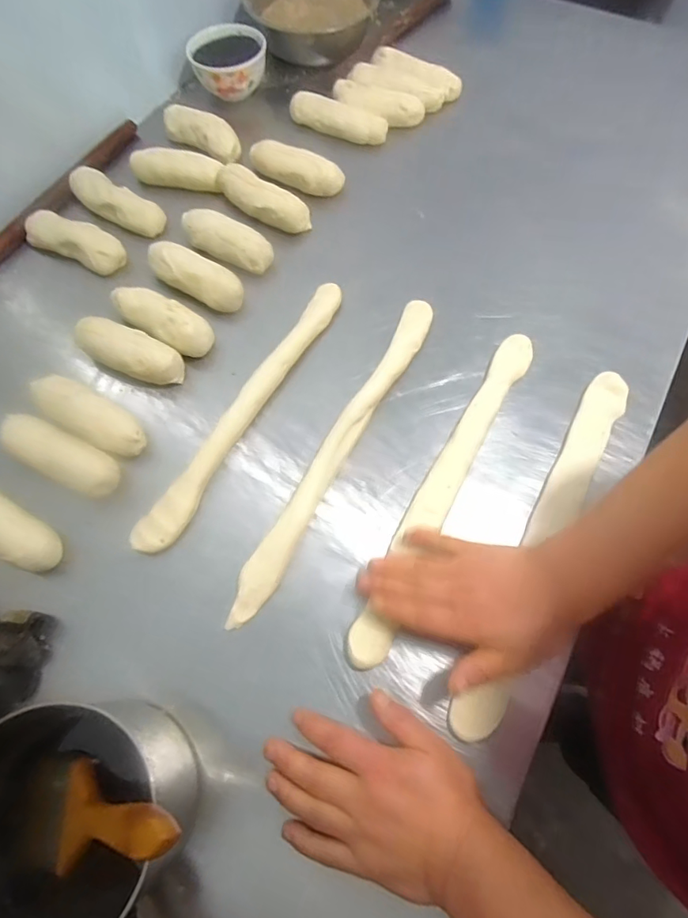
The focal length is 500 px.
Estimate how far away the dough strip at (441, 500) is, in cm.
48.5
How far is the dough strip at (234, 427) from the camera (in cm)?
51.7
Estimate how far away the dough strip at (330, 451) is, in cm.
49.8
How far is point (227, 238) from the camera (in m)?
0.582
